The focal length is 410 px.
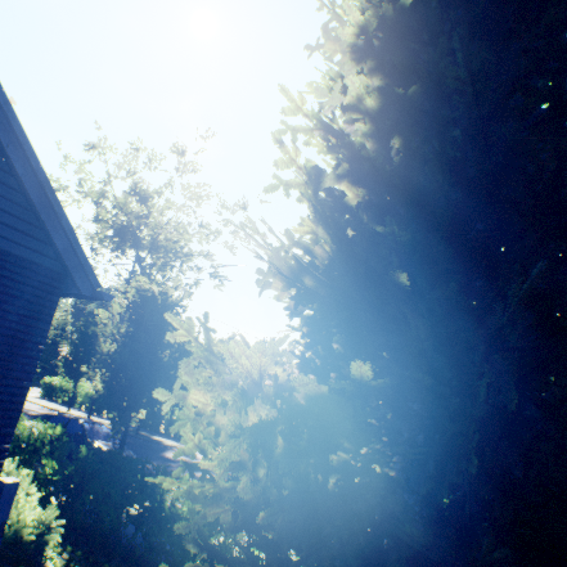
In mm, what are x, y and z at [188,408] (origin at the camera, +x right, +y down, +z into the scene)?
(-1480, 1923, 6225)

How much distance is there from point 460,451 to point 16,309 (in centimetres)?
612

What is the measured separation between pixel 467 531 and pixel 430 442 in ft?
3.46

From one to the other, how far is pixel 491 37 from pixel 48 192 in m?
6.79

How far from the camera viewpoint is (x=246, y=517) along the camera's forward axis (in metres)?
4.08

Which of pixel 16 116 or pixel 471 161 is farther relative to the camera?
pixel 16 116

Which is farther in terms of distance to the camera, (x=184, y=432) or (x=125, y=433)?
(x=125, y=433)

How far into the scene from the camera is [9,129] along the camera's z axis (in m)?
5.30

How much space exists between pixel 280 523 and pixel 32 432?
10.2 m

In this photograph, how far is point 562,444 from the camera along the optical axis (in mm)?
3135

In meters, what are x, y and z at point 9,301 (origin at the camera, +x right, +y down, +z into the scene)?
(-4.12, 0.27, 5.85)

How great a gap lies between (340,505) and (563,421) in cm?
207

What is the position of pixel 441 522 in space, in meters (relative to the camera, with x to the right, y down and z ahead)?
(1.65, 2.52, 4.47)

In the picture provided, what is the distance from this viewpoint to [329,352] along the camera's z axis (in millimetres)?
5528

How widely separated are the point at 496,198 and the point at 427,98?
1718 mm

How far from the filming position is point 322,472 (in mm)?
3780

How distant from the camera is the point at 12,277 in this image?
588 centimetres

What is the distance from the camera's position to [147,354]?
12.9 meters

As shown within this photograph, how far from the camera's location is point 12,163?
5378 mm

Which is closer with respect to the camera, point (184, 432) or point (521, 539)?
point (521, 539)

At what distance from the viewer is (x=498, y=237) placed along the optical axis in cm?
446

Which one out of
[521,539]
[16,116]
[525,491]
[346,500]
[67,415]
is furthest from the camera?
[67,415]

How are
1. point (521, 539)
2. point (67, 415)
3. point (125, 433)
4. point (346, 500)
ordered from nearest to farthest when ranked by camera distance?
point (521, 539)
point (346, 500)
point (125, 433)
point (67, 415)
